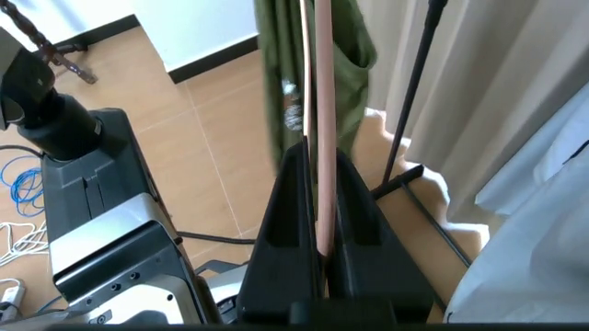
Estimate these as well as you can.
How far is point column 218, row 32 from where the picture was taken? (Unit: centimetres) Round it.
173
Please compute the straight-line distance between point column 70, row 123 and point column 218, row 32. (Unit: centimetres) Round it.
150
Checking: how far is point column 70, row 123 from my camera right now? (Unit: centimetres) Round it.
42
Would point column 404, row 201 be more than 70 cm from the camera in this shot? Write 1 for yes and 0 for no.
1
